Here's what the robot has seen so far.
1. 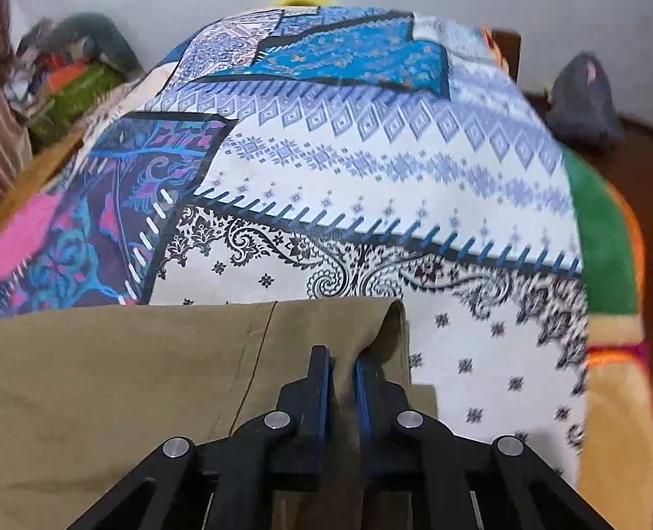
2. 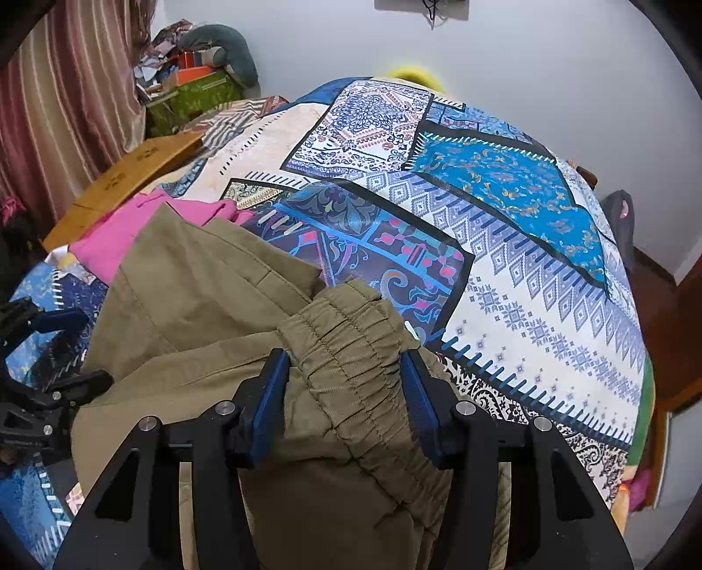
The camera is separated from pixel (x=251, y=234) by 15.7 cm.
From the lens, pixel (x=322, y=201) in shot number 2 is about 19.0 cm away.
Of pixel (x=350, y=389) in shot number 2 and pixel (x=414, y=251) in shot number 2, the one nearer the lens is pixel (x=350, y=389) in shot number 2.
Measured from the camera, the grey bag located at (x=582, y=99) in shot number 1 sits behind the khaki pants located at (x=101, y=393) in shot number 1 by 70.4 cm.
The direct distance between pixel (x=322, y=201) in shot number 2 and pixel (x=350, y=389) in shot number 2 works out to 13.6 cm.
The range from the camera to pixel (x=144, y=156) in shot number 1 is 21.3 cm.
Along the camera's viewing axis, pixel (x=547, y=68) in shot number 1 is 97.6 cm out.
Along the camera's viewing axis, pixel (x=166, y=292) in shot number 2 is 13.8 cm out.
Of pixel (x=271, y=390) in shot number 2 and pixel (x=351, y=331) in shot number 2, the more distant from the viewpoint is pixel (x=351, y=331) in shot number 2.
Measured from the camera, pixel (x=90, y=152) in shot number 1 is 23.6 cm away.
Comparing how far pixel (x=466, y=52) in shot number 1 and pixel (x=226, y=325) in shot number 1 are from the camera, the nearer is pixel (x=226, y=325) in shot number 1.
